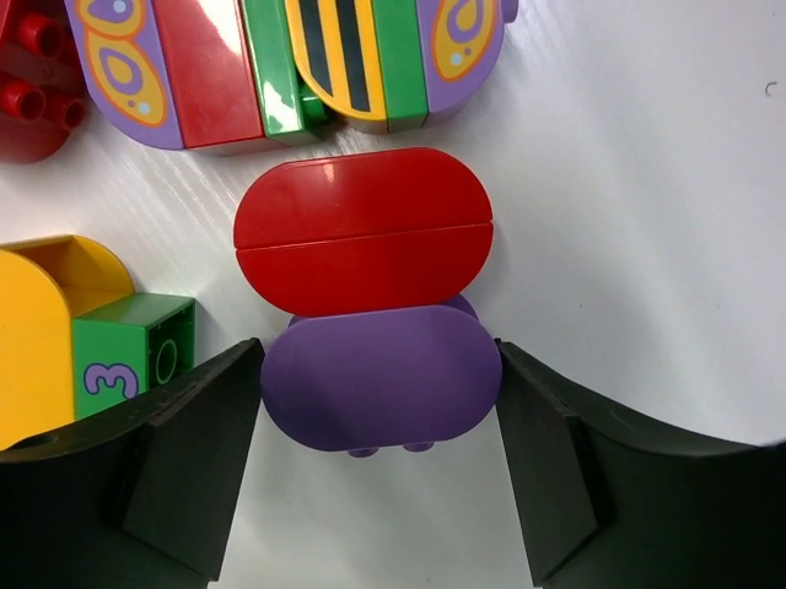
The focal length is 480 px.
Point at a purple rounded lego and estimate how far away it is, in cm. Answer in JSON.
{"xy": [381, 376], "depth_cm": 11.8}
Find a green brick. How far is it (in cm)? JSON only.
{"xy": [130, 356], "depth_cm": 12.4}
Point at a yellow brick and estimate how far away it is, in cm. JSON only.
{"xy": [37, 331], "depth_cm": 12.2}
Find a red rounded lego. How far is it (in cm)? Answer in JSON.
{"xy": [364, 234], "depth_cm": 11.2}
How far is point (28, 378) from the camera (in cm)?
12.4
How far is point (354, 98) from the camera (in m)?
0.108
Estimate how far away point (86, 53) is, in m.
0.105
